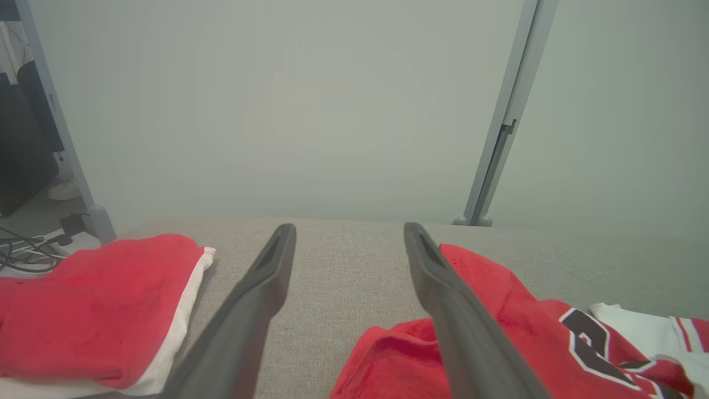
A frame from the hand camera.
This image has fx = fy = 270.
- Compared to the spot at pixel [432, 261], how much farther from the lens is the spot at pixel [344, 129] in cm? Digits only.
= 53.7
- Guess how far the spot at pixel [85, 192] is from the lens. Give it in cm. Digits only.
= 64.2
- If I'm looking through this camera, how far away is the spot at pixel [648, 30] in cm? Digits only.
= 54.8
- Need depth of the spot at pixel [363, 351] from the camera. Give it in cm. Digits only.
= 18.3
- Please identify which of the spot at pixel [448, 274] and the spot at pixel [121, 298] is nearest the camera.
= spot at pixel [448, 274]
